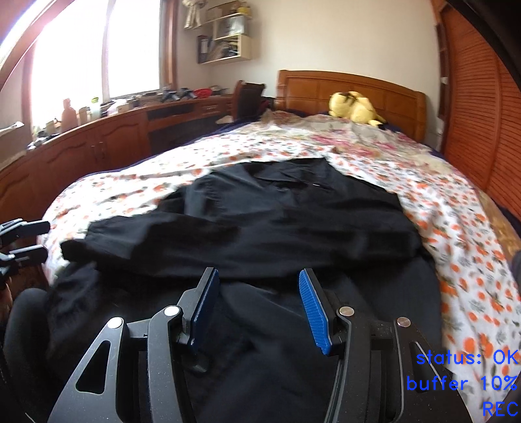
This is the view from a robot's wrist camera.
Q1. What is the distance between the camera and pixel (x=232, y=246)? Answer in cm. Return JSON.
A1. {"value_cm": 21.5}

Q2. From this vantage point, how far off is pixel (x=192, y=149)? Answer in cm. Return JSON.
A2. {"value_cm": 75.0}

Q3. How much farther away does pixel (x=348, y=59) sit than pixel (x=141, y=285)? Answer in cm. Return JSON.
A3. {"value_cm": 108.0}

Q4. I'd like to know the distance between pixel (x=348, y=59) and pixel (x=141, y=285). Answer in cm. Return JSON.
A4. {"value_cm": 203.0}

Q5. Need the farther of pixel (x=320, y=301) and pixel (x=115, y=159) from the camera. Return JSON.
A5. {"value": "pixel (x=115, y=159)"}

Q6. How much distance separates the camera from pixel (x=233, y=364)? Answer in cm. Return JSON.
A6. {"value_cm": 12.0}

